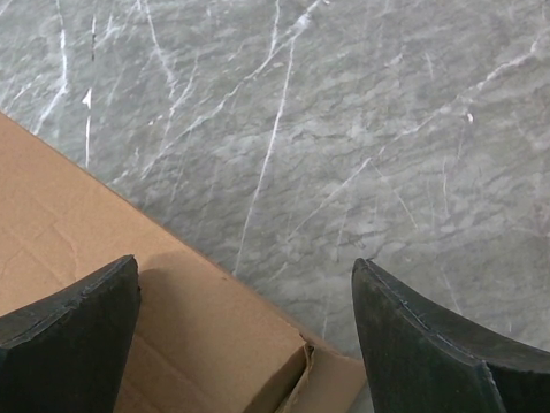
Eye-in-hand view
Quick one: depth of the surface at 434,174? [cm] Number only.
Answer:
34.4
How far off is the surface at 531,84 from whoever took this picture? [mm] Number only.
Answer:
357
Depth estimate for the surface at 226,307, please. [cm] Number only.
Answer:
14.3
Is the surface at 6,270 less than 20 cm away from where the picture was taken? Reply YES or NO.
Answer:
YES
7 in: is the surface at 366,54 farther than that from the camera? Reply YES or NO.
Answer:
YES
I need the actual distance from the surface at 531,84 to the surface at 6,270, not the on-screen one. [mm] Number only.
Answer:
375
